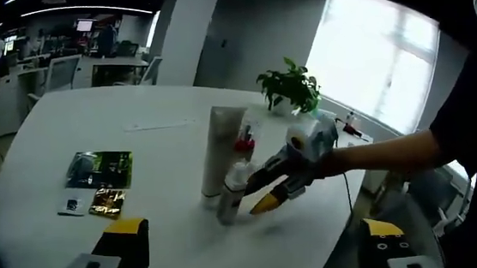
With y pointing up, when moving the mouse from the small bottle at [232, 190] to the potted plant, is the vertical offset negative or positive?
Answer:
Positive
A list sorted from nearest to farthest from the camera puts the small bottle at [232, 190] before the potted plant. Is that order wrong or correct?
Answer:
Correct
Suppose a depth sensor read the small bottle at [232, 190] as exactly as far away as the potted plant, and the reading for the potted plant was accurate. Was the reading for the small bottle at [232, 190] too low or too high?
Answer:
Too high
